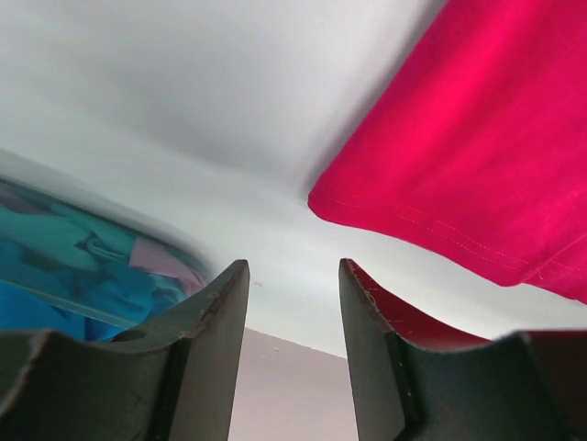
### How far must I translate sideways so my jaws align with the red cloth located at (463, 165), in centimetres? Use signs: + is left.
-7.5

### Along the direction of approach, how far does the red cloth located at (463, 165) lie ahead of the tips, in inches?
1.4

